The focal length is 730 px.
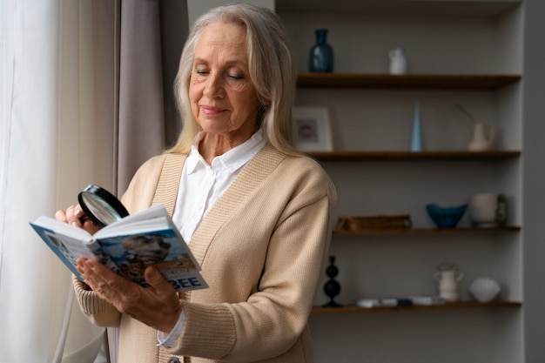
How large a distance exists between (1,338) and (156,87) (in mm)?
810

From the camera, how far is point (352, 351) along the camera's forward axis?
4.09m

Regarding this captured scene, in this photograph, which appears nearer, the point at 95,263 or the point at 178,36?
the point at 95,263

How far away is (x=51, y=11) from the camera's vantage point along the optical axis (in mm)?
1896

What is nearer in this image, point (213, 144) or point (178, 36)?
point (213, 144)

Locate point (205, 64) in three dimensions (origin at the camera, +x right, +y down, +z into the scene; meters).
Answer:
(-0.15, -0.27, 1.68)

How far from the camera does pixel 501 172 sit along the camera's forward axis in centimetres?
418

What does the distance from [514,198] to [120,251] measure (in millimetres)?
3220

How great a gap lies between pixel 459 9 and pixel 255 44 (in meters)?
2.72

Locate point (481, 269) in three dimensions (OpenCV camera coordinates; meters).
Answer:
(1.21, 0.51, 4.23)

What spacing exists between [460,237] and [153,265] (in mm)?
3206

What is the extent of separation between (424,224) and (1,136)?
2.86 meters

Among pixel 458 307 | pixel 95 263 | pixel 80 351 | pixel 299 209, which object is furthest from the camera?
pixel 458 307

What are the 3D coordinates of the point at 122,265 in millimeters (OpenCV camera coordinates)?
(-268, 150, 1301)

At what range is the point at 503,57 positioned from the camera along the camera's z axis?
421 cm

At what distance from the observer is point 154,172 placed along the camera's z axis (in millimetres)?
1774

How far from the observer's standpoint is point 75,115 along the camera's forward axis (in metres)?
2.08

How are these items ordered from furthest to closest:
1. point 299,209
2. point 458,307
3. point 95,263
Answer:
point 458,307, point 299,209, point 95,263

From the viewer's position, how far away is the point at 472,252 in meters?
4.23

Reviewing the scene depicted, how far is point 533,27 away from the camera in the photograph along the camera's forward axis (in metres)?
3.99

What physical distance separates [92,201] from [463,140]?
3208 mm

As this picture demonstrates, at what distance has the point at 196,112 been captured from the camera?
1.70 metres

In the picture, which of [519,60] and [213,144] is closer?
[213,144]
